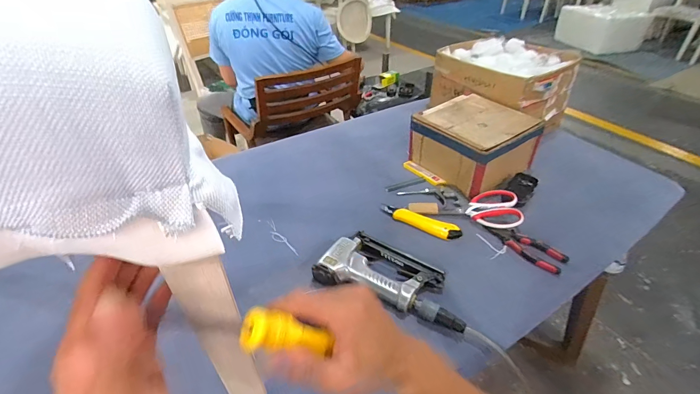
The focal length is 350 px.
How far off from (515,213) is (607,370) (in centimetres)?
97.8

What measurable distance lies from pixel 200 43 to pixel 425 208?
2161mm

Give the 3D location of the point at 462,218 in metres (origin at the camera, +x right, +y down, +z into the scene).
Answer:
(0.233, 0.045, 0.734)

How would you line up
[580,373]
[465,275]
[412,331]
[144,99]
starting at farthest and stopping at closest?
1. [580,373]
2. [465,275]
3. [412,331]
4. [144,99]

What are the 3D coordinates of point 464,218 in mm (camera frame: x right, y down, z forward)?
(238, 44, 733)

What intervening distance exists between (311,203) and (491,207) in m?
0.385

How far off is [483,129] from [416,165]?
0.583 ft

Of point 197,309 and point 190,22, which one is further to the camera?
point 190,22

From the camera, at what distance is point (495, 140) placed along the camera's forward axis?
74.4cm

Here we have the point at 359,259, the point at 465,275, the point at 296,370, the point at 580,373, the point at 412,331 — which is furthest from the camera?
the point at 580,373

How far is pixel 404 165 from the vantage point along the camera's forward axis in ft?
2.967

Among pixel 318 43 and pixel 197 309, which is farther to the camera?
pixel 318 43

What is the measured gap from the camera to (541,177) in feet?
4.330

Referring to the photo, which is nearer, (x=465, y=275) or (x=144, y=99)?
(x=144, y=99)

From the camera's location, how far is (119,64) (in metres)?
0.179

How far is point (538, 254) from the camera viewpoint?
2.141 ft

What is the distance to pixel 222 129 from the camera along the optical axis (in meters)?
2.024

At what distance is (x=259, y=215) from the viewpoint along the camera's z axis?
762 mm

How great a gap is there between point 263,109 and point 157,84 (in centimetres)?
126.2

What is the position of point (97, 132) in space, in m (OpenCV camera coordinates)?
(-0.131, -0.033, 0.183)

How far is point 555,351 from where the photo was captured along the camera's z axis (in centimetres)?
129.0

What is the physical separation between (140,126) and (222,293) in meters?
0.150

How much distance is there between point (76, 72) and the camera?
0.170m
